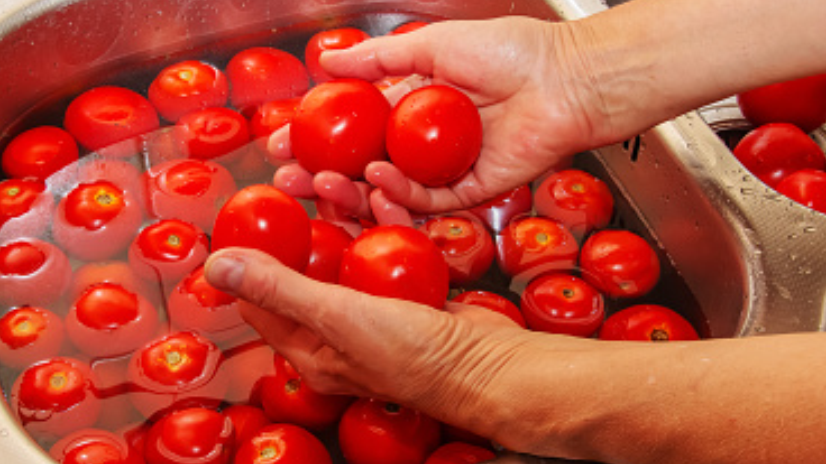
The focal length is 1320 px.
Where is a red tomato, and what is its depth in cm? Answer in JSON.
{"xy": [396, 265], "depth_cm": 71.8}
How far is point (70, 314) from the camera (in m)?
0.790
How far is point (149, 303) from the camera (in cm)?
80.6
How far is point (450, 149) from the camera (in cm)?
78.9
